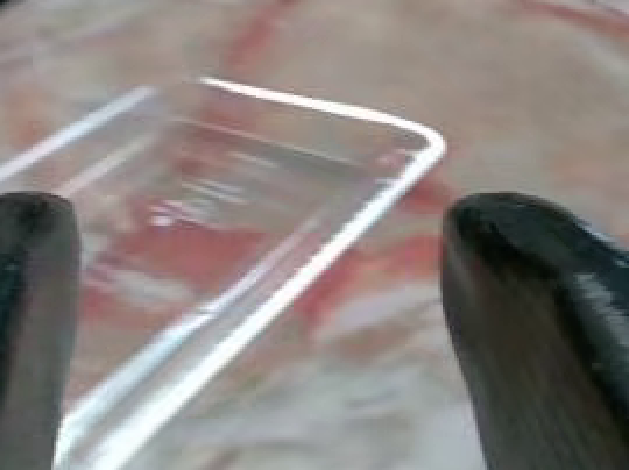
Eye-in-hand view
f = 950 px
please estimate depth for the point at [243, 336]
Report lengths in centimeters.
22.6cm.

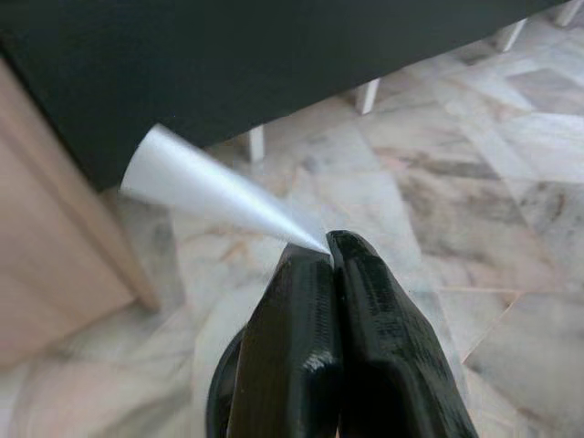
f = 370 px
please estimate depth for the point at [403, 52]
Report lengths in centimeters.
83.4cm.

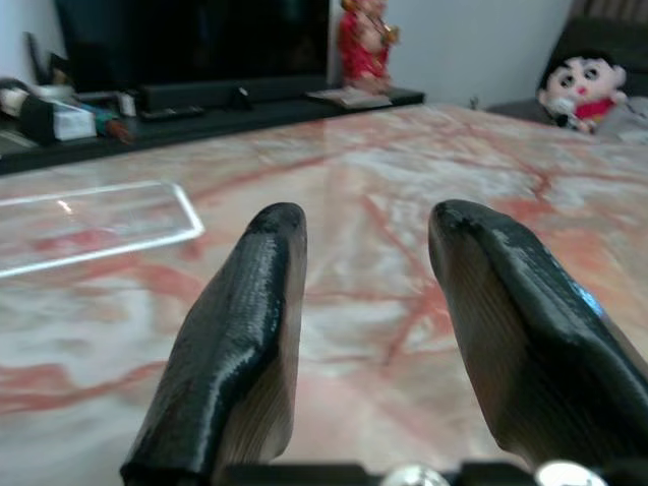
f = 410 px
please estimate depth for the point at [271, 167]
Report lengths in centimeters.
43.8cm.

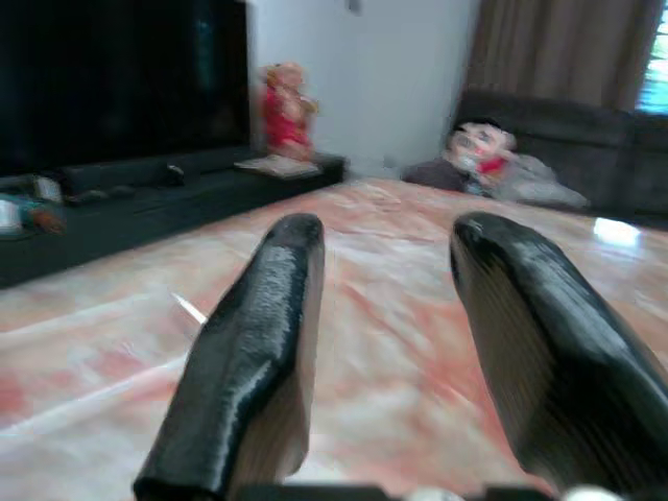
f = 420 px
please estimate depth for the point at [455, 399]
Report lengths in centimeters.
29.9cm.

